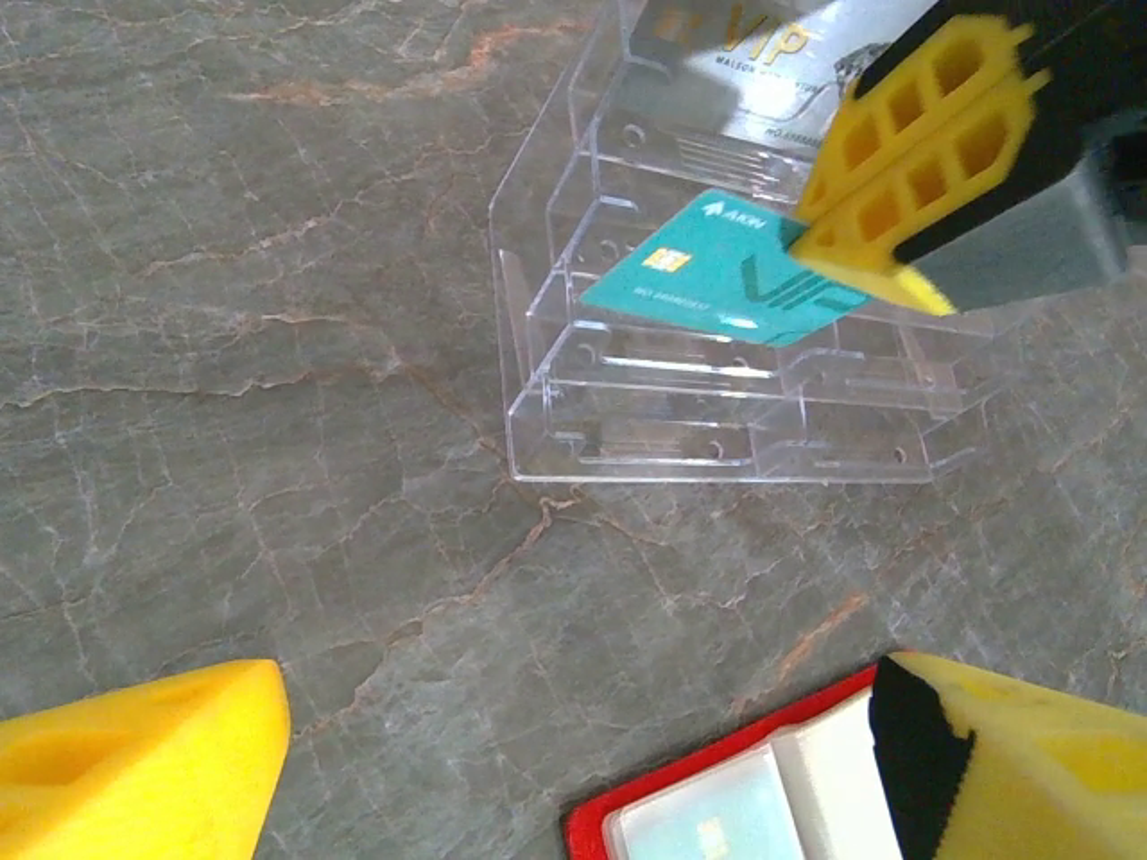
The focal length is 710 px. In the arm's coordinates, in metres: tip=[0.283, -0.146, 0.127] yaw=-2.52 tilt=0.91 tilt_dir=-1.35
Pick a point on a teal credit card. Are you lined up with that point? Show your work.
Teal credit card: pixel (714, 273)
Going straight down, the gripper lands at: (385, 696)
Gap right in the picture ~ 0.063 m
Gap up in the picture ~ 0.106 m
Picture right, in the arm's axes = (cos(yaw), sin(yaw)) = (cos(-2.52), sin(-2.52)) = (-0.813, -0.582)
Picture up, in the arm's axes = (-sin(yaw), cos(yaw)) = (0.582, -0.813)
Move = gap right * picture right + gap up * picture up = 0.063 * (-0.813, -0.582) + 0.106 * (0.582, -0.813) = (0.010, -0.123) m
Goal = tip + move = (0.283, -0.146) + (0.010, -0.123) = (0.293, -0.269) m
Distance to move = sqrt(0.010**2 + (-0.123)**2) = 0.123 m
Lined up (within 0.02 m)? 0.123 >= 0.02, so no
